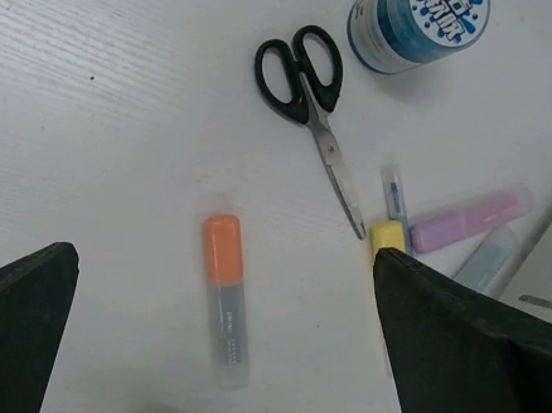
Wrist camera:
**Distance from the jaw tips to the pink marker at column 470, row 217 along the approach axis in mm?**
149

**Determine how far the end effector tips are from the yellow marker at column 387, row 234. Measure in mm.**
233

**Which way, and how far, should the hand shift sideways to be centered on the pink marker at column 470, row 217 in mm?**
182 to the right

